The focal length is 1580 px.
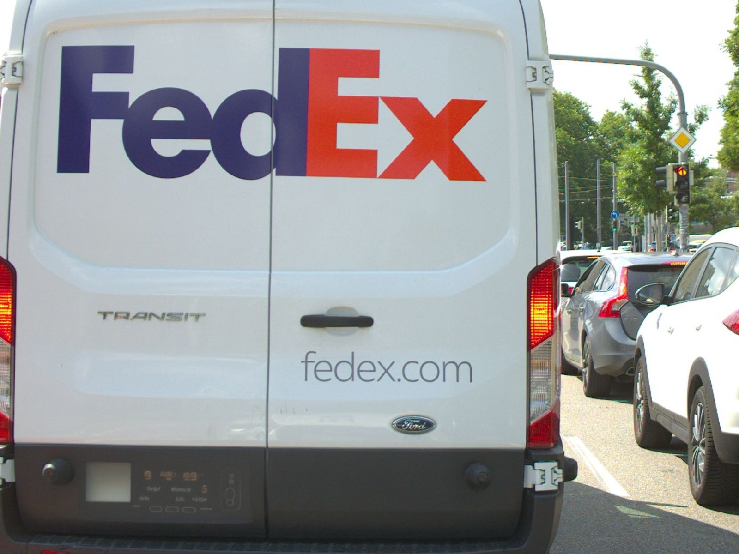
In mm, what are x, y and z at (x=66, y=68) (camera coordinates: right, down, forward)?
(-1010, -692, 5295)

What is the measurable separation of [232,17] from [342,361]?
1.19 metres

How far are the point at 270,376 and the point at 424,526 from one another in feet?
2.28

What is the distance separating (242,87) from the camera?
17.1 ft

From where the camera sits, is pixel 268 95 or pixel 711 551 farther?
pixel 711 551

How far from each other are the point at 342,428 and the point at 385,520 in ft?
1.07

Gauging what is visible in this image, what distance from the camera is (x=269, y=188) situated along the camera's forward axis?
5193 mm

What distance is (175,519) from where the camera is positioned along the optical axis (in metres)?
5.17

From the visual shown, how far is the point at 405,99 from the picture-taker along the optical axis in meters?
5.23

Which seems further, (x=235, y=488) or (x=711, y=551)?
(x=711, y=551)

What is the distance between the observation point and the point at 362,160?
206 inches

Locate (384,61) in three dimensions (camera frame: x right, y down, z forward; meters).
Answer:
(0.05, -0.71, 5.26)

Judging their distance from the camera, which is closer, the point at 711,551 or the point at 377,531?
the point at 377,531

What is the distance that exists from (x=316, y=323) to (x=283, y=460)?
1.48 ft

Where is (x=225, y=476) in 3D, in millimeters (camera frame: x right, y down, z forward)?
(-469, 643, 5145)

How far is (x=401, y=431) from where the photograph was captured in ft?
16.8

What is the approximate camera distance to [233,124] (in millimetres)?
5221

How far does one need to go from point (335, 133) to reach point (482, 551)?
4.68ft

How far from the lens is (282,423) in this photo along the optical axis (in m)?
5.14

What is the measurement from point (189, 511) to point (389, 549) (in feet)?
2.19

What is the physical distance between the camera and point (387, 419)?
16.8 feet
